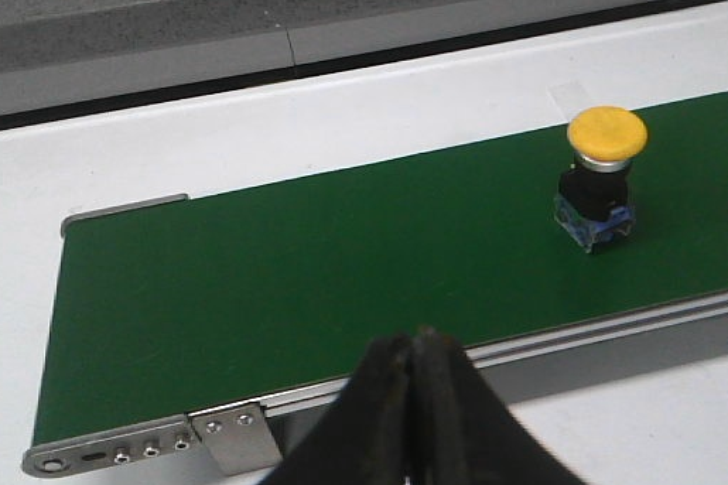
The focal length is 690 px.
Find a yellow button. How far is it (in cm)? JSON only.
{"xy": [605, 133], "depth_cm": 33.5}
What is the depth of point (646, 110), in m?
0.46
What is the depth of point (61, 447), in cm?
32.8
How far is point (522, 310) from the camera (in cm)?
36.3
